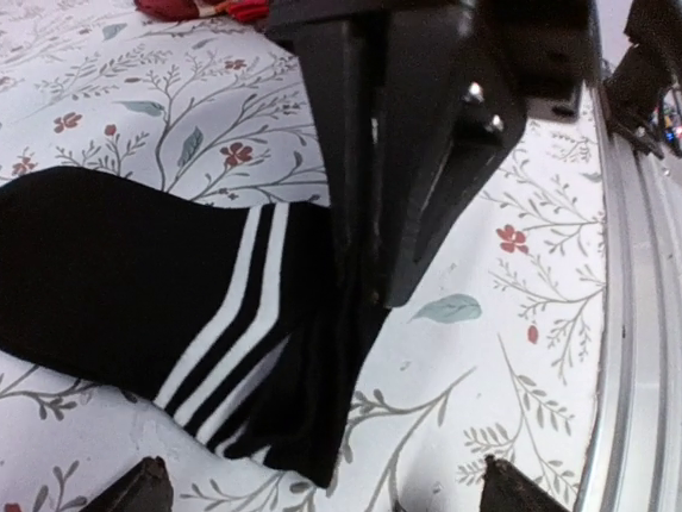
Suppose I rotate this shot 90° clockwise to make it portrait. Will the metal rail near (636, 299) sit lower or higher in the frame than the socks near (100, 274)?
lower

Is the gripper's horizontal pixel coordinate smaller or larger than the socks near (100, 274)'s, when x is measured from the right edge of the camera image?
smaller

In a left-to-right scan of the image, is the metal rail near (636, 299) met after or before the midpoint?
after

